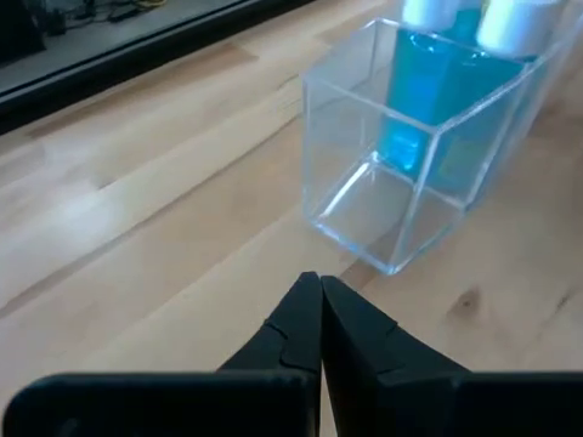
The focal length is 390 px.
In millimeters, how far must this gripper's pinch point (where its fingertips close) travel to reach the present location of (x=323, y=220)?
149

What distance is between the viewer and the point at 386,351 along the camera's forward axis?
0.212ft

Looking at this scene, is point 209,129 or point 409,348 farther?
point 209,129

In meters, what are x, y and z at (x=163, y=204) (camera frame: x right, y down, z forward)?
(-0.084, -0.009, 0.256)

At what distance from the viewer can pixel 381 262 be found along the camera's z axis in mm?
236

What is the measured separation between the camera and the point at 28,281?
208 mm

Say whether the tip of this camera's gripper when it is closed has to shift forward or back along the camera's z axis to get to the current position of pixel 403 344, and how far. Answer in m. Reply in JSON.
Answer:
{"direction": "back", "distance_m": 0.042}

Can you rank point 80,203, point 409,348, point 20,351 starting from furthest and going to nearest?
point 80,203, point 20,351, point 409,348

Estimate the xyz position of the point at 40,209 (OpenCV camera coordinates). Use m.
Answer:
(-0.160, -0.006, 0.245)

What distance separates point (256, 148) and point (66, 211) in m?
0.142

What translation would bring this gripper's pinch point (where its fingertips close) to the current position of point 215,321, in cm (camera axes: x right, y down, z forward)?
(-4.7, 3.2, 9.1)

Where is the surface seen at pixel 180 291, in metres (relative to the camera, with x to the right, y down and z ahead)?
(-0.060, 0.040, 0.211)

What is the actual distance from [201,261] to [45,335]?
8.5 cm

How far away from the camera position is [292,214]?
0.260 metres

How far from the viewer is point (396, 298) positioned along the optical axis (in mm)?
219

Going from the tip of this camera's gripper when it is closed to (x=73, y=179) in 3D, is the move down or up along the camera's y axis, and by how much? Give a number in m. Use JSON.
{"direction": "up", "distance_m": 0.048}

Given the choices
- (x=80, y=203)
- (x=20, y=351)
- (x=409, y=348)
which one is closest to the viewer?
(x=409, y=348)

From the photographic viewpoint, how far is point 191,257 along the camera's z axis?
0.749 ft

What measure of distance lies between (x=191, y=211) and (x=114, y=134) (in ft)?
0.364

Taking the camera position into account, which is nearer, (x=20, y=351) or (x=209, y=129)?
(x=20, y=351)

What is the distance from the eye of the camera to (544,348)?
0.205 meters

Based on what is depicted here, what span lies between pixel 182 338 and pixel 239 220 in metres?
0.086

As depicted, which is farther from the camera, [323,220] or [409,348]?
[323,220]

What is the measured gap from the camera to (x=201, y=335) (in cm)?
19.4

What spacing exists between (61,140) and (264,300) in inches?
8.24

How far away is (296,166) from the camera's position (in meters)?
0.297

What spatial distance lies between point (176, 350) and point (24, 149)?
0.207m
